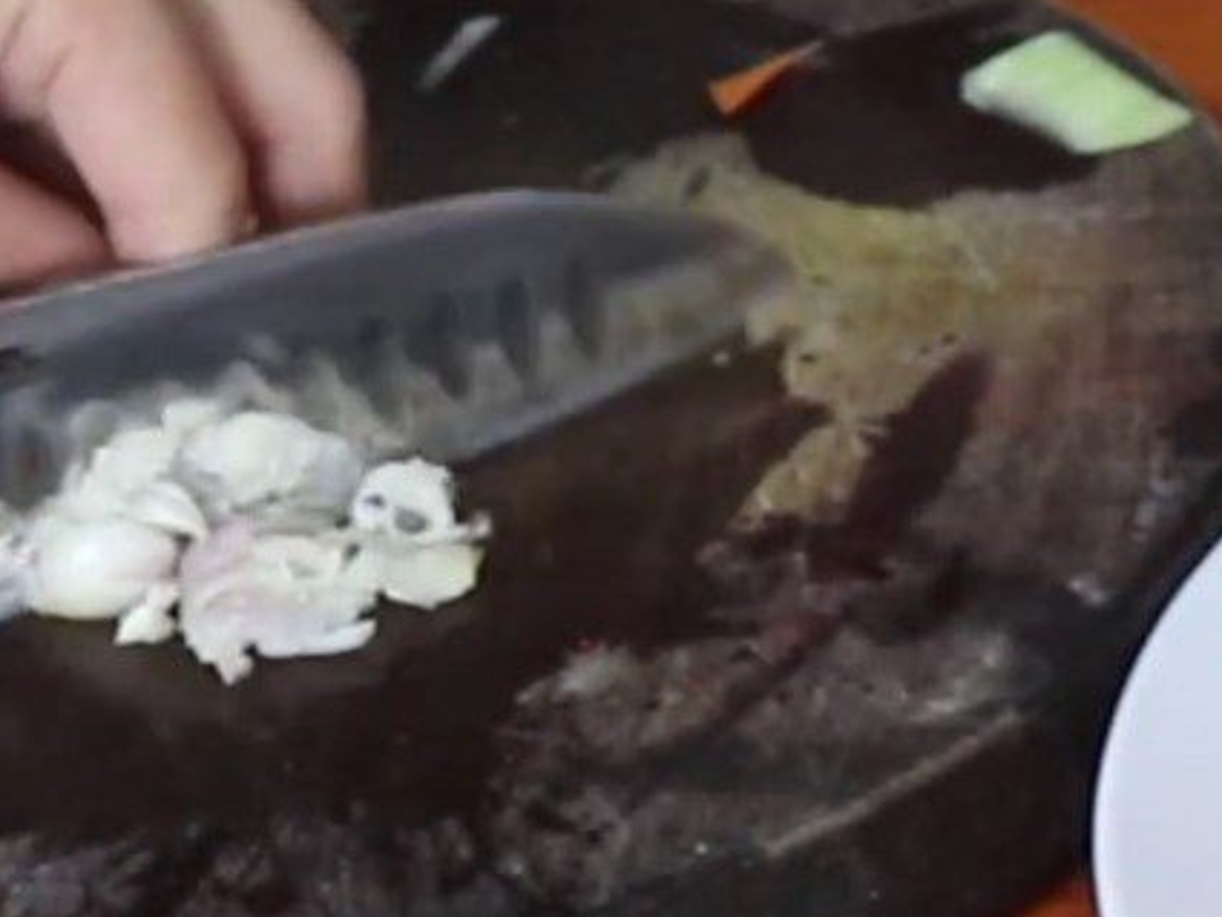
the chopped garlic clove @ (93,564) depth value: 712 mm
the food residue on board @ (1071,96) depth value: 814 mm
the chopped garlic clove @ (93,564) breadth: 14 mm
